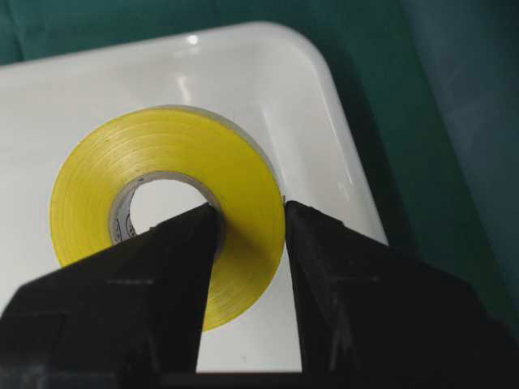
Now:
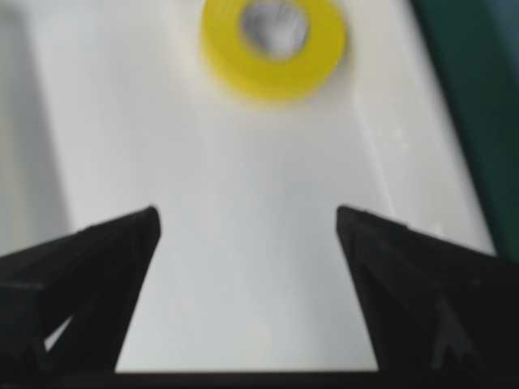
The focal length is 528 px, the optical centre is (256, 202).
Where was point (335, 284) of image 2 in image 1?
out of view
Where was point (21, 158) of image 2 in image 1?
out of view
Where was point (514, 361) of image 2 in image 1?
on the gripper
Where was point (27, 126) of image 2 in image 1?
out of view
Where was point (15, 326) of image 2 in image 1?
on the gripper
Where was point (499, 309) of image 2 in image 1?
on the gripper
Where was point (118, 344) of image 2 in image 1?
on the gripper
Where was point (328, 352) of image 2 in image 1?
out of view
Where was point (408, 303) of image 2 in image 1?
on the gripper
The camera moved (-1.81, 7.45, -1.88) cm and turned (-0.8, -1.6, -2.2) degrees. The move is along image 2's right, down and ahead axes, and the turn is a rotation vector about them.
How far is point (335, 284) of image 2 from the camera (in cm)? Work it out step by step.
Same point in image 1: out of view, so can't triangulate
Depth ≈ 26.2 cm
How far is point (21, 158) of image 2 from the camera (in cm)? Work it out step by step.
Same point in image 1: out of view, so can't triangulate
Depth ≈ 25.0 cm
